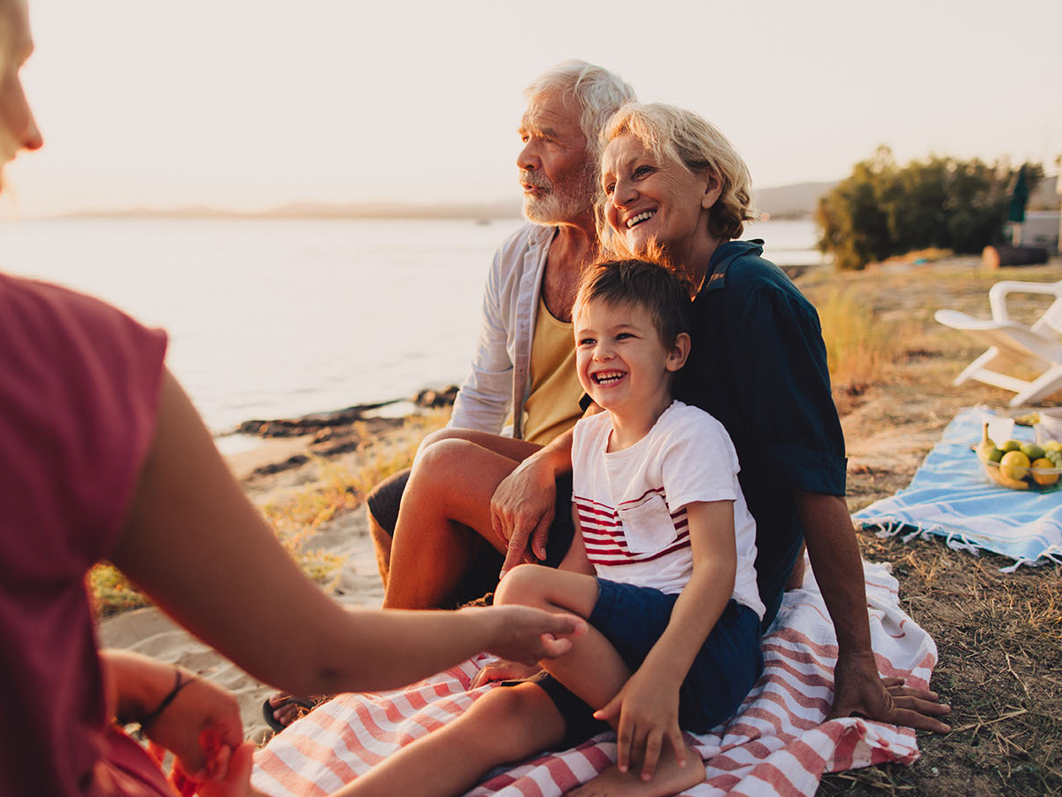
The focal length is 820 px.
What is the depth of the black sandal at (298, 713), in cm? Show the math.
Edges: (273, 732), (330, 696)
True size ≈ 21.4 cm
Size in pixels = √((330 − 273)² + (732 − 696)²) = 67 px
Distance = focal length × true size ÷ size in pixels = 820 × 21.4 ÷ 67 = 261.9 cm
